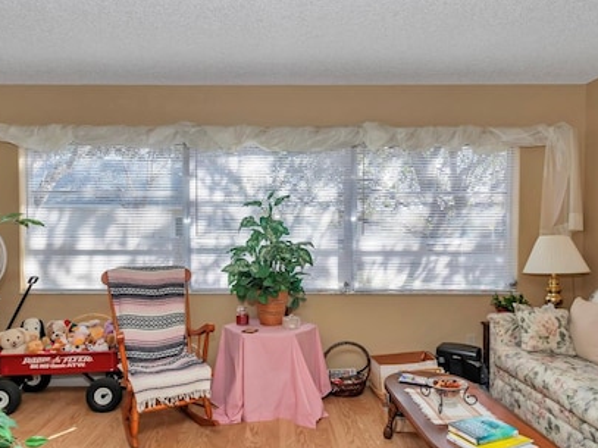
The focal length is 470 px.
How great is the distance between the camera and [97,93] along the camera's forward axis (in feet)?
13.1

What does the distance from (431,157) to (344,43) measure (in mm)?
1382

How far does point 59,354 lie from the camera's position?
3.30 metres

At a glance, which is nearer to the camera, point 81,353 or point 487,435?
point 487,435

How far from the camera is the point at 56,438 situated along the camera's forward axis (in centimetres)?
294

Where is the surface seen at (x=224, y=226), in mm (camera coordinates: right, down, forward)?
(-645, 30, 4022)

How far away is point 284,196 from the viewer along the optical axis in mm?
3957

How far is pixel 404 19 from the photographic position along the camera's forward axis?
284 centimetres

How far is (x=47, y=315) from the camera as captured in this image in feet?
12.9

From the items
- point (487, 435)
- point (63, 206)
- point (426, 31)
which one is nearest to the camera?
point (487, 435)

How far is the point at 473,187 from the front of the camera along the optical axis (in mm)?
4101

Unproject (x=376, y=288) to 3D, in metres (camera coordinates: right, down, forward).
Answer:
(0.67, 0.56, 4.08)

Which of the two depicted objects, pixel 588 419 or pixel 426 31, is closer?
pixel 588 419

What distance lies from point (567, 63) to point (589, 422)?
257cm

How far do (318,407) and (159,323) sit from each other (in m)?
1.27

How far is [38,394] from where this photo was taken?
3.72 m

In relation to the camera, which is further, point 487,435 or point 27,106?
point 27,106

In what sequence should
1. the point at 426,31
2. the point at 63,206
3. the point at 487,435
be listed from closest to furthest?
1. the point at 487,435
2. the point at 426,31
3. the point at 63,206

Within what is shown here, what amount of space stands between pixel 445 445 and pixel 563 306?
107 inches

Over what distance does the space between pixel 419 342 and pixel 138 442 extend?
2403 millimetres

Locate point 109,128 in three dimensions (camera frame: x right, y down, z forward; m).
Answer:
(-1.57, -0.78, 3.88)

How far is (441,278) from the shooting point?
410 centimetres

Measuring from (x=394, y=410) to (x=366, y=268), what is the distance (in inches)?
53.7
